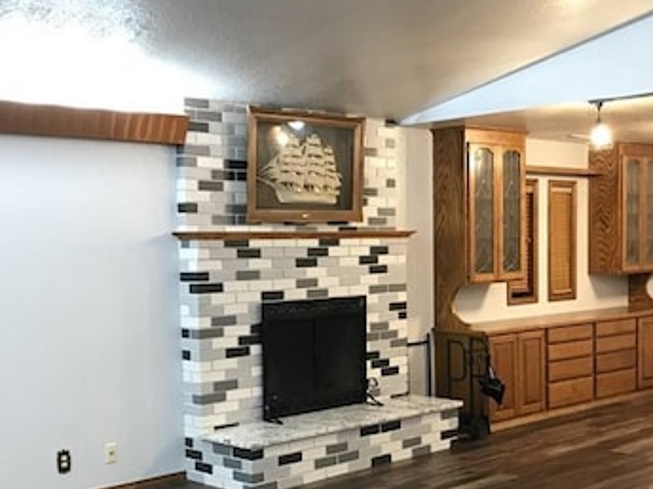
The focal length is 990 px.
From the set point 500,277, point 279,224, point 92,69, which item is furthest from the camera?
point 500,277

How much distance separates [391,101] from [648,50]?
169 centimetres

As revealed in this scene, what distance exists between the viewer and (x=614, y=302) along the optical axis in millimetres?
9006

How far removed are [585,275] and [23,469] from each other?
17.5 ft

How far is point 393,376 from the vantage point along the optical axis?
6.82 metres

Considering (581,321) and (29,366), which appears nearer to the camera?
(29,366)

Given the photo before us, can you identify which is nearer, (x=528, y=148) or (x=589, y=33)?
(x=589, y=33)

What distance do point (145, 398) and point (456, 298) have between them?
2735mm

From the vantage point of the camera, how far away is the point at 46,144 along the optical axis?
5.38m

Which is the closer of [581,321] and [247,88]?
[247,88]

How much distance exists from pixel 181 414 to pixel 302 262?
3.99 feet

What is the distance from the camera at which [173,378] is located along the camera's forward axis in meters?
5.88

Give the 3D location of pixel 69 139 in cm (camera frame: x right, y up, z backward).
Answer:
(-137, 56, -545)

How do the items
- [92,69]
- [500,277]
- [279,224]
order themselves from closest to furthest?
[92,69]
[279,224]
[500,277]

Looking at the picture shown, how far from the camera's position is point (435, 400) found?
21.8 ft

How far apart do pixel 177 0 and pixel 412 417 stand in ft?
10.3

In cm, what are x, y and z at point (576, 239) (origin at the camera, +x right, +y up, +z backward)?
(221, 4, -867)

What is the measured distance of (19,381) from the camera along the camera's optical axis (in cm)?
524

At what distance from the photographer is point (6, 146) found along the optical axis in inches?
206

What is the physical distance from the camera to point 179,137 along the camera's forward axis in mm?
5789

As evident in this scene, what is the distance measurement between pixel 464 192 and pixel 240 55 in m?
2.49

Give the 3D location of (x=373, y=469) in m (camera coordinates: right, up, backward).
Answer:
(0.29, -1.39, -6.05)

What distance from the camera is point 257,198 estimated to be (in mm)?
6029
